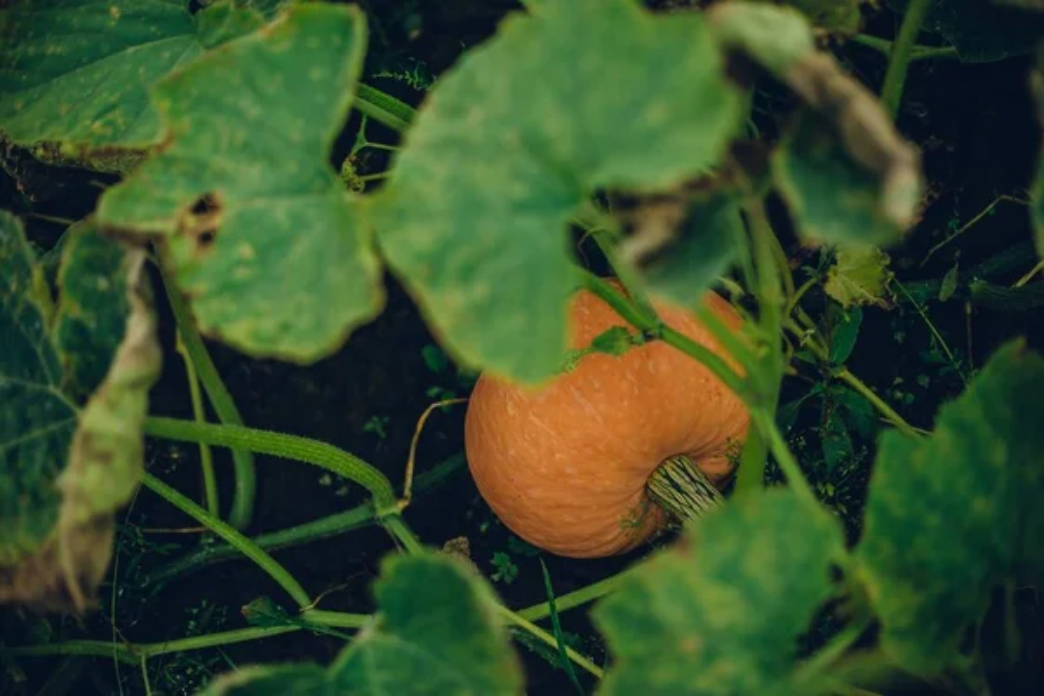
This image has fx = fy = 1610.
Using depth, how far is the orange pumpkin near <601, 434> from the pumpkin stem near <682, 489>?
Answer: That's roughly 7.6 centimeters.
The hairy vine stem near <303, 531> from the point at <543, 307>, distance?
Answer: ~45.4 centimeters
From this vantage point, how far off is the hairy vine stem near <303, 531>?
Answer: Somewhere near 122.0 centimeters.
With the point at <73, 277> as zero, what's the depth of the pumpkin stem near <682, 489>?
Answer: Something like 21.2 centimeters.
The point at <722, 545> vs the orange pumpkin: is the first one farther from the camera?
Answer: no
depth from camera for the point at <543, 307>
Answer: The point at <543, 307> sits about 83.4 centimeters away.
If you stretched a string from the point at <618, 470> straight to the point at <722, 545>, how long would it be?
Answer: 29.2 centimeters or so.
